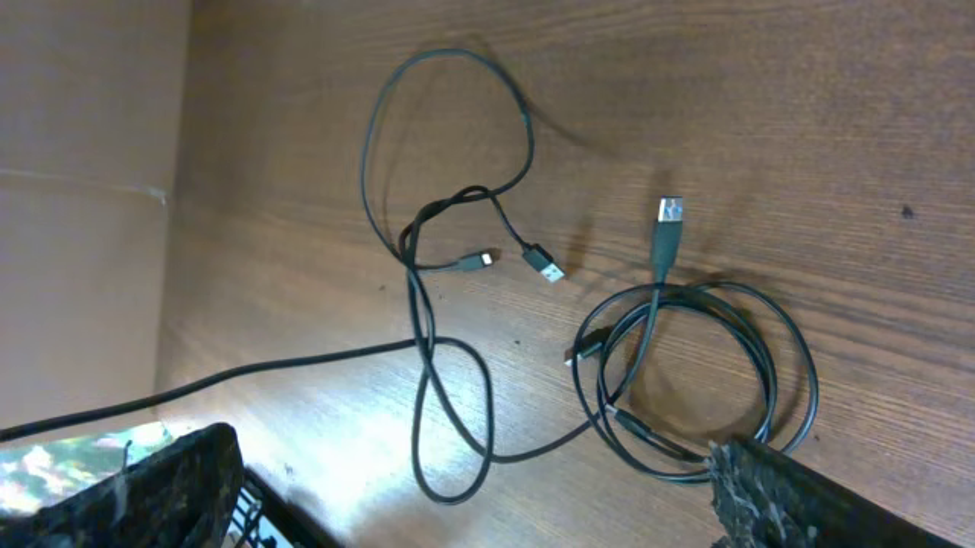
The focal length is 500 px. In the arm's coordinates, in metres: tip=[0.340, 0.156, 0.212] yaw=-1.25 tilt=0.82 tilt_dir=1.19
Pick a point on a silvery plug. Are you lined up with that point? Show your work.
Silvery plug: at (668, 213)
Going straight down, the gripper lands at: (745, 360)
Gap right in the picture ≈ -0.033 m
Gap up in the picture ≈ 0.081 m
Picture right, in the arm's axes = (cos(yaw), sin(yaw)) = (cos(-1.25), sin(-1.25)) = (0.315, -0.949)
Picture up, in the arm's axes = (-sin(yaw), cos(yaw)) = (0.949, 0.315)
Move = gap right * picture right + gap up * picture up = -0.033 * (0.315, -0.949) + 0.081 * (0.949, 0.315) = (0.066, 0.057) m
Goal = tip + move = (0.340, 0.156) + (0.066, 0.057) = (0.406, 0.213) m
Distance to move = sqrt(0.066^2 + 0.057^2) = 0.087 m
Lined up (within 0.02 m)? 0.087 >= 0.02, so no
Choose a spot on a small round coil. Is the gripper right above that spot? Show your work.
Small round coil: at (805, 379)
Going straight down, the gripper lands at: (745, 360)
Gap right in the picture ≈ 0.027 m
Gap up in the picture ≈ -0.008 m
Picture right, in the arm's axes = (cos(yaw), sin(yaw)) = (cos(-1.25), sin(-1.25)) = (0.315, -0.949)
Picture up, in the arm's axes = (-sin(yaw), cos(yaw)) = (0.949, 0.315)
Move = gap right * picture right + gap up * picture up = 0.027 * (0.315, -0.949) + (-0.008) * (0.949, 0.315) = (0.001, -0.028) m
Goal = tip + move = (0.340, 0.156) + (0.001, -0.028) = (0.341, 0.128) m
Distance to move = sqrt(0.001^2 + (-0.028)^2) = 0.028 m
Lined up (within 0.02 m)? 0.028 >= 0.02, so no
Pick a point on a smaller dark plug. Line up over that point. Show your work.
Smaller dark plug: at (544, 267)
Going straight down, the gripper lands at: (745, 360)
Gap right in the picture ≈ -0.125 m
Gap up in the picture ≈ 0.055 m
Picture right, in the arm's axes = (cos(yaw), sin(yaw)) = (cos(-1.25), sin(-1.25)) = (0.315, -0.949)
Picture up, in the arm's axes = (-sin(yaw), cos(yaw)) = (0.949, 0.315)
Move = gap right * picture right + gap up * picture up = -0.125 * (0.315, -0.949) + 0.055 * (0.949, 0.315) = (0.013, 0.136) m
Goal = tip + move = (0.340, 0.156) + (0.013, 0.136) = (0.353, 0.292) m
Distance to move = sqrt(0.013^2 + 0.136^2) = 0.137 m
Lined up before the move (within 0.02 m)? 0.137 >= 0.02, so no
